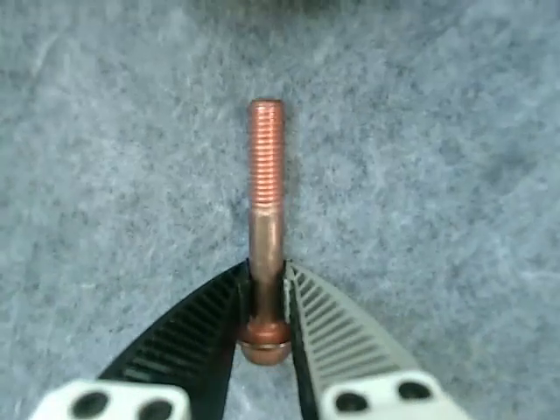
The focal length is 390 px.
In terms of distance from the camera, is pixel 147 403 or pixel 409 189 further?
pixel 409 189

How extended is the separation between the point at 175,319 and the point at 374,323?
0.160 ft

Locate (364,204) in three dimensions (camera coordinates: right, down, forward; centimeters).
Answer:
(2.4, -0.2, 11.3)

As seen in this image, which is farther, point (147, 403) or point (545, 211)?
point (545, 211)

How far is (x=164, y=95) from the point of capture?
0.109 m

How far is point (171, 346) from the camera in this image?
0.091 meters

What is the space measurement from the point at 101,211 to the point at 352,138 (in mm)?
79

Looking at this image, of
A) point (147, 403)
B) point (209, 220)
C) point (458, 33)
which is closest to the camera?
point (147, 403)

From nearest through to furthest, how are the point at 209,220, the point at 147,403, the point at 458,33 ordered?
the point at 147,403, the point at 458,33, the point at 209,220

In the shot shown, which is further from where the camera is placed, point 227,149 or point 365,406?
point 227,149

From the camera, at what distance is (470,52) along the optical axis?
0.098 m

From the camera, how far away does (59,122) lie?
0.114 meters

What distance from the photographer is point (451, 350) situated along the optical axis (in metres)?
0.127

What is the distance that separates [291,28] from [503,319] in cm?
10.5

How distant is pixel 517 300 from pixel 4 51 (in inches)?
6.47

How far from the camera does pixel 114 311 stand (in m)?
0.133

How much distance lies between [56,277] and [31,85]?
0.200ft

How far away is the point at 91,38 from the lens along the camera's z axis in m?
0.105

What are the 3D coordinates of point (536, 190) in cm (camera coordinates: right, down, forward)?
(7.0, -0.6, 10.8)

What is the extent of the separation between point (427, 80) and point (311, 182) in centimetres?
4.0

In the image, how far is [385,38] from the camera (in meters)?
0.099

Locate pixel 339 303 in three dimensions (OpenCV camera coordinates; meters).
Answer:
(0.016, 0.024, 0.103)

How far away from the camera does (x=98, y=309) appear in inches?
5.26
